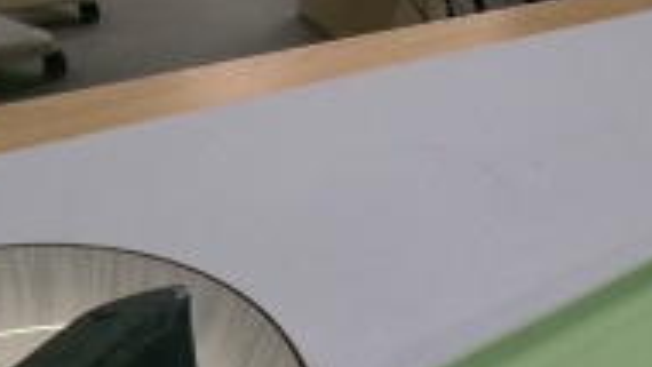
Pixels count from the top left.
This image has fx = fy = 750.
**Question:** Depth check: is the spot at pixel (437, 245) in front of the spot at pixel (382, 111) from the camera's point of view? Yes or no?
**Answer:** yes

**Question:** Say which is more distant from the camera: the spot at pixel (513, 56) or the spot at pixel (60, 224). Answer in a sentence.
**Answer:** The spot at pixel (513, 56) is the more distant one.

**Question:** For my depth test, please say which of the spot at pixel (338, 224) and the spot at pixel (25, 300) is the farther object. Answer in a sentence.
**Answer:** The spot at pixel (338, 224) lies farther out.

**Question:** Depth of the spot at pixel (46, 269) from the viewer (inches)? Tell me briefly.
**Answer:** Looks like 10.2 in.

